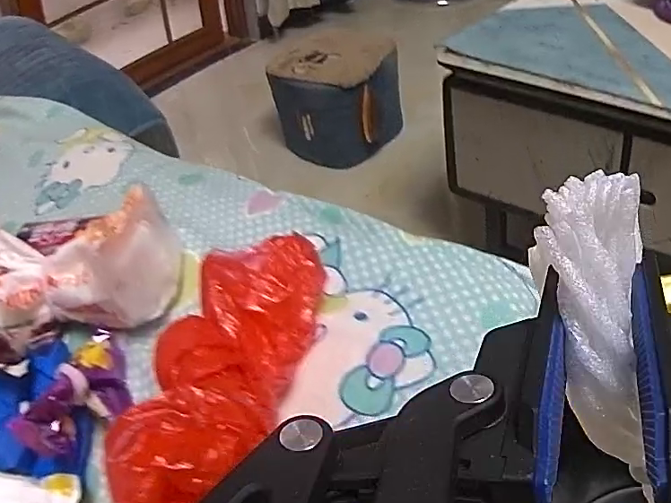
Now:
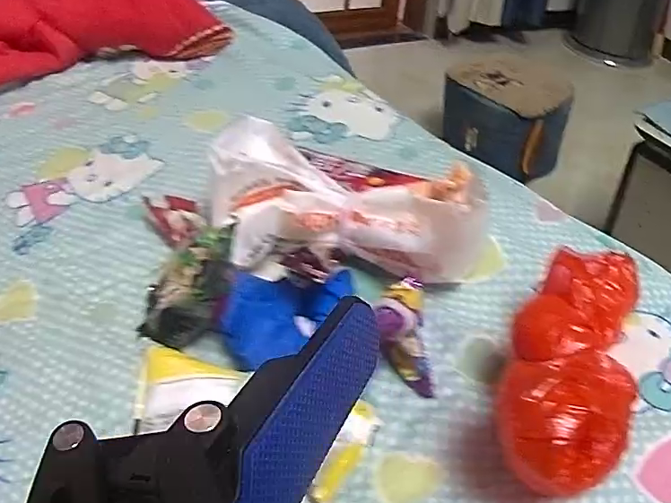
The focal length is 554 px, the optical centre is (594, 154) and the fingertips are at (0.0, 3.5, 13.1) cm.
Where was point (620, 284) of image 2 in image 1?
[278, 275]
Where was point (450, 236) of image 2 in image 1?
[108, 275]
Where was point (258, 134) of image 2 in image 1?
out of view
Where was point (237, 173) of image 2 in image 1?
out of view
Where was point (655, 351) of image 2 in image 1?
[361, 338]
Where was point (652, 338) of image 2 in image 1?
[359, 323]
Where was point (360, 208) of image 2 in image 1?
[51, 272]
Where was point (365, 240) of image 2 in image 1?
[64, 303]
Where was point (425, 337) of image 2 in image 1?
[131, 388]
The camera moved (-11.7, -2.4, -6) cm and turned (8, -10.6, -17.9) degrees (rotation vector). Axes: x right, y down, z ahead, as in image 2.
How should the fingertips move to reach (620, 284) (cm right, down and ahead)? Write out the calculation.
In image 1: (278, 275)
Lens distortion: too large to triangulate
Estimated depth ≈ 26.8 cm
Right of the camera = (x − centre x) × depth / focal length = (620 − 594) × 26.8 / 554 = 1.3 cm
Down from the camera = (y − centre y) × depth / focal length = (284 − 154) × 26.8 / 554 = 6.3 cm
From the fingertips = (right, down, depth) − fingertips = (1.3, 6.3, 26.8) − (0.0, 3.5, 13.1) = (1.3, 2.8, 13.7) cm
Between the fingers? no
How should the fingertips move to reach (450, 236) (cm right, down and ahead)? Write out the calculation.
In image 1: (108, 275)
Lens distortion: too large to triangulate
Estimated depth ≈ 25.9 cm
Right of the camera ≈ -7.0 cm
Down from the camera ≈ 3.9 cm
From the fingertips = (right, down, depth) − fingertips = (-7.0, 3.9, 25.9) − (0.0, 3.5, 13.1) = (-7.0, 0.4, 12.8) cm
Between the fingers? no
